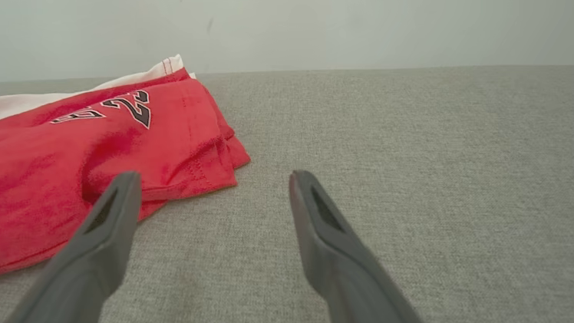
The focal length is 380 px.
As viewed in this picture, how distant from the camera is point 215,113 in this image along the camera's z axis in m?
0.215

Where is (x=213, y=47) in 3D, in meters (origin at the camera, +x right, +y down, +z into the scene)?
(-0.091, -0.141, 0.459)

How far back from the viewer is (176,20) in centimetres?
43.8

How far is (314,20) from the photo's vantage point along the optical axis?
0.436 meters

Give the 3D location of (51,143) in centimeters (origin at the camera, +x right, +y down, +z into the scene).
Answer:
(-10.7, -0.8, 15.9)

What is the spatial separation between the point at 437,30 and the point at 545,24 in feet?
0.358

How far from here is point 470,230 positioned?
6.94 inches

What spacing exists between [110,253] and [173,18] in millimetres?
420

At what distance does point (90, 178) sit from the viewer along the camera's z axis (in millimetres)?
161

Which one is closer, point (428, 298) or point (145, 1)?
point (428, 298)

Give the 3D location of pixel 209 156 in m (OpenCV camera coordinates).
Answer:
(-0.040, -0.002, 0.193)

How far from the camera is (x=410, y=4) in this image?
0.424 m

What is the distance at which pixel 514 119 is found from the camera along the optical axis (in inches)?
9.83

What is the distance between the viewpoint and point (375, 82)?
0.948 feet

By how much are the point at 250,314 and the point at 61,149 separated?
0.109 meters

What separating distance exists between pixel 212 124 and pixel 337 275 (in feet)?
0.467

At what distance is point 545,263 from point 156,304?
0.154 meters

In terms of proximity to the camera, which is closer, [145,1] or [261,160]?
[261,160]

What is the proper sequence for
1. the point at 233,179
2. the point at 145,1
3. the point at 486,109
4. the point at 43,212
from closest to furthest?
1. the point at 43,212
2. the point at 233,179
3. the point at 486,109
4. the point at 145,1

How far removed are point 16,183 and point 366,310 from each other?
0.149 metres

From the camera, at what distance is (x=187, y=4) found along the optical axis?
1.399 feet

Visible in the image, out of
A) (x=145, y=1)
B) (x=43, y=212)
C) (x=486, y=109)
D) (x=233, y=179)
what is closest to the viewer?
(x=43, y=212)

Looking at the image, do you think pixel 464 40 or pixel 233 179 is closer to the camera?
pixel 233 179
